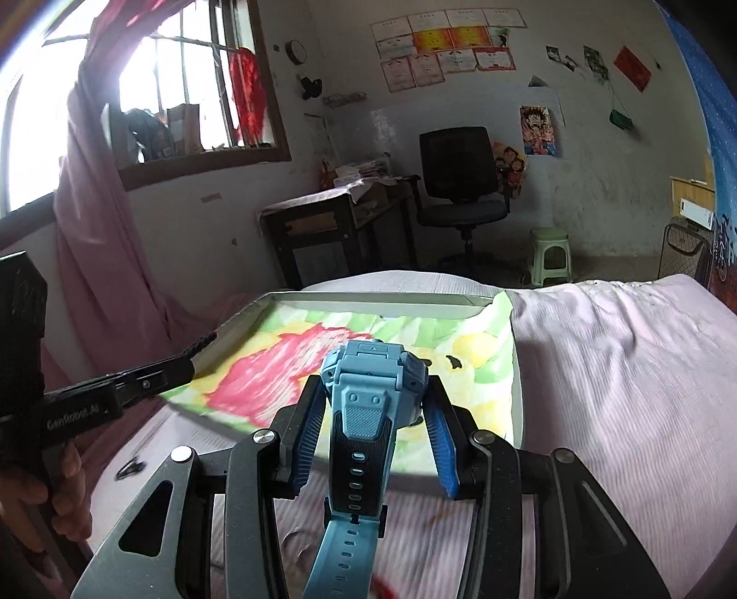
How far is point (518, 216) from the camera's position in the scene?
1747mm

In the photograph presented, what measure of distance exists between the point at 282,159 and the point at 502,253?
160.8cm

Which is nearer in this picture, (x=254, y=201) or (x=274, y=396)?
(x=274, y=396)

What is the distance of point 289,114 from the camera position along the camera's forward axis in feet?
3.99

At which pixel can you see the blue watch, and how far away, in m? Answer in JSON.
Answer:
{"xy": [373, 392], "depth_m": 0.085}

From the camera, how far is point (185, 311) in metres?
0.69

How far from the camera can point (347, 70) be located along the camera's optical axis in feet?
5.07

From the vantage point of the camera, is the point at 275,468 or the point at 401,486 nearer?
the point at 275,468

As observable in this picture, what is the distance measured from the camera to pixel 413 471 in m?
0.18

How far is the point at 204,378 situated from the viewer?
0.29 m

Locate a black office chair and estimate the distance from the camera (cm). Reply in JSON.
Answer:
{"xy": [461, 184], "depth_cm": 155.3}

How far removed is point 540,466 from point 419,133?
208.0 centimetres

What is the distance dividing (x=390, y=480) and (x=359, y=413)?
0.11 metres

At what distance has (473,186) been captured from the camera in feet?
5.03

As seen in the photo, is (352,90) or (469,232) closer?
(469,232)

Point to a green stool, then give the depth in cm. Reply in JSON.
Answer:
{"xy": [551, 254], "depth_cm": 143.6}

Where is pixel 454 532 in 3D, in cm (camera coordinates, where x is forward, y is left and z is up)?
(13.5, -5.4, -14.2)

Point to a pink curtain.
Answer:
(97, 240)

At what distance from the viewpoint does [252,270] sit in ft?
3.32

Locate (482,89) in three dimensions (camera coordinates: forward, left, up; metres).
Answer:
(1.386, -0.767, 1.521)

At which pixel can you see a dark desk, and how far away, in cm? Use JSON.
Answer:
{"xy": [332, 226], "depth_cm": 99.7}

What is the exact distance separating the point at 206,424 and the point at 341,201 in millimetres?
856

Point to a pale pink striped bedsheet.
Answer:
[622, 392]
